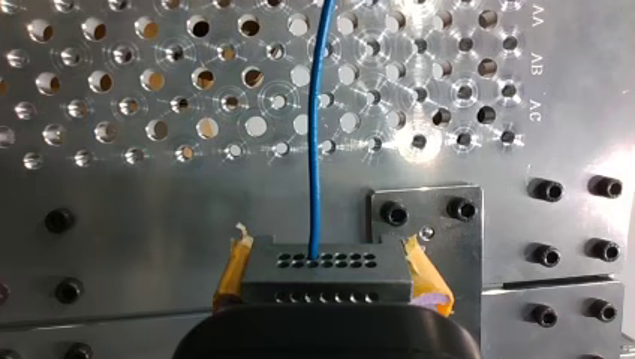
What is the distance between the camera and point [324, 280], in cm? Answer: 10.5 centimeters
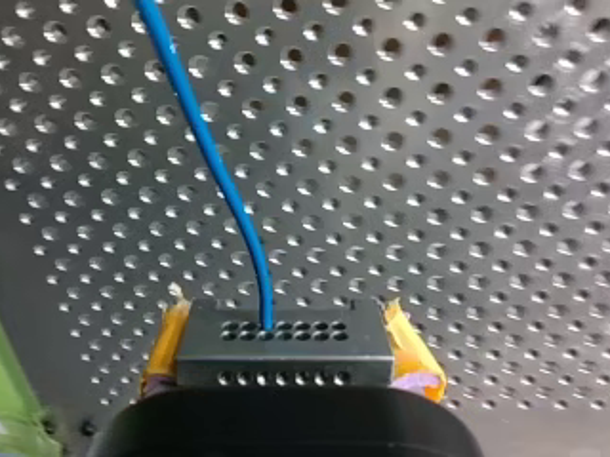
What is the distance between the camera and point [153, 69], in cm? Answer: 25.2 centimeters
